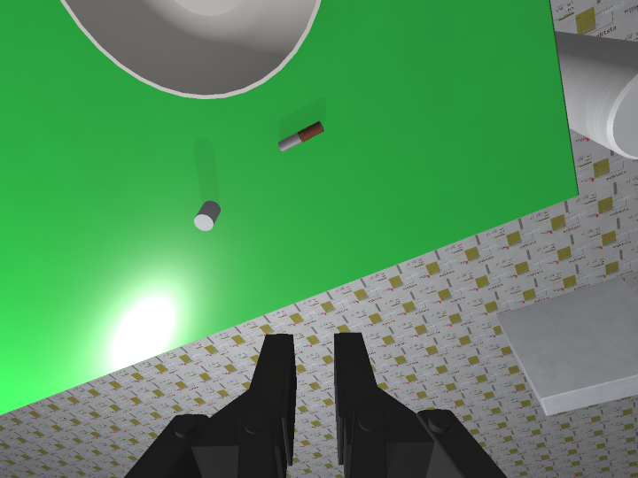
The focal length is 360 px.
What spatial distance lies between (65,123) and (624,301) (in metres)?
1.925

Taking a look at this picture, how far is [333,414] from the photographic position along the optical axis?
220.8 cm

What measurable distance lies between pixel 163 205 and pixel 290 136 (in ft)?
0.525

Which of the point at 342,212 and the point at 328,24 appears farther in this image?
the point at 342,212

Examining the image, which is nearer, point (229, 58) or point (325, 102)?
point (229, 58)

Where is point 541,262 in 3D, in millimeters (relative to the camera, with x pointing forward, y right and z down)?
(1552, 954, 100)

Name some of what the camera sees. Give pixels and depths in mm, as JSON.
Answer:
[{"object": "battery", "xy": [300, 136], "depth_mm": 334}, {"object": "cap", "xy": [207, 215], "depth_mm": 360}]

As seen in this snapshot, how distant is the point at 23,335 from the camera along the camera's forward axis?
0.506m

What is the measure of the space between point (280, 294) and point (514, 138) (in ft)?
1.004

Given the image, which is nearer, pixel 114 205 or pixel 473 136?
pixel 473 136

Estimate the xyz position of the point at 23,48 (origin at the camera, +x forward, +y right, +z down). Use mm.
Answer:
(307, -251, -162)

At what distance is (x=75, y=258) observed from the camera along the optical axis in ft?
1.408

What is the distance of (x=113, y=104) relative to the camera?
33.2cm

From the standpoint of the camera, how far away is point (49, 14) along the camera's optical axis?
0.963ft

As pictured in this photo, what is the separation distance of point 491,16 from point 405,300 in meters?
1.497

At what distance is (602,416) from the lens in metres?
2.164

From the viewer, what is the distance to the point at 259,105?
1.081 ft

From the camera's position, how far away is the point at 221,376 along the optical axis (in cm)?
202.5
